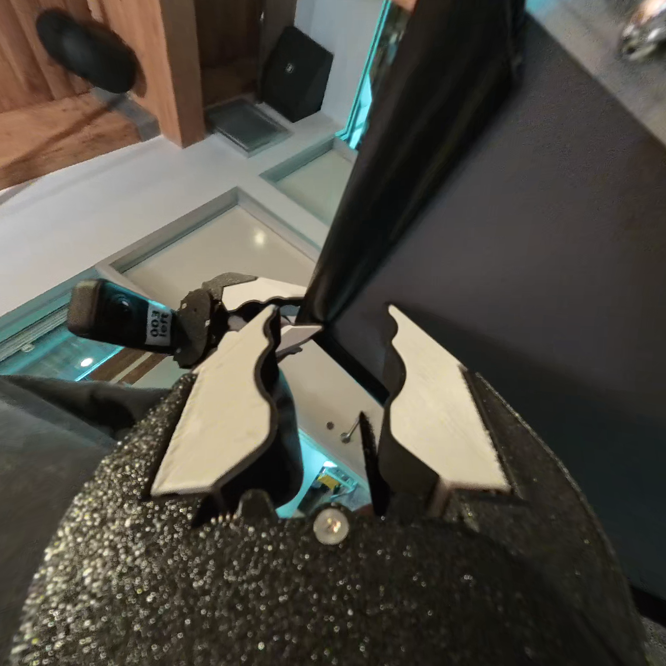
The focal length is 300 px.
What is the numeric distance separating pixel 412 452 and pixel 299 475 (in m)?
0.374

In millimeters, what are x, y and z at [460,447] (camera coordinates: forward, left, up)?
(68, -30, -27)

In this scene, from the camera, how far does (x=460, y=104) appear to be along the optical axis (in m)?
0.063

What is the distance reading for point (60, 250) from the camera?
4.858 ft

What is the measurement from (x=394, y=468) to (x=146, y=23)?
2.403 m

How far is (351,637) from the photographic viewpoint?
0.039 metres

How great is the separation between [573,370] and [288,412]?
34.9cm

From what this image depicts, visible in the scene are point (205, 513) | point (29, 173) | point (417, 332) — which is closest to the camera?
point (205, 513)

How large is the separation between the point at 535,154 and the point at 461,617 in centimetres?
8.3

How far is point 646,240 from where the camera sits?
0.187ft

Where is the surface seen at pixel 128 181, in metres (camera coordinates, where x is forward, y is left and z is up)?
(1.798, 1.223, 0.899)

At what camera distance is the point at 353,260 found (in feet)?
0.433

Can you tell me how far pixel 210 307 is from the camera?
0.265 m

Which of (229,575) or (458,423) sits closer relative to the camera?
(229,575)

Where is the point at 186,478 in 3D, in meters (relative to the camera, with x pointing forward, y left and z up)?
(0.063, 0.031, -0.031)

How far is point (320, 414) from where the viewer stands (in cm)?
153.8

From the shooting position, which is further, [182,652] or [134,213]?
[134,213]

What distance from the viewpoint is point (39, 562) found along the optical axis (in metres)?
0.170

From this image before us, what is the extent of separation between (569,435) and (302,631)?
0.344 feet

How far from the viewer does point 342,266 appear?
5.52 inches

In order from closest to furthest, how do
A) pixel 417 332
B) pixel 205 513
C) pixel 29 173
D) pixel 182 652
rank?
pixel 182 652 < pixel 205 513 < pixel 417 332 < pixel 29 173

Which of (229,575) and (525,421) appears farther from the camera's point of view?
(525,421)

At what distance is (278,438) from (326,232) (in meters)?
2.101
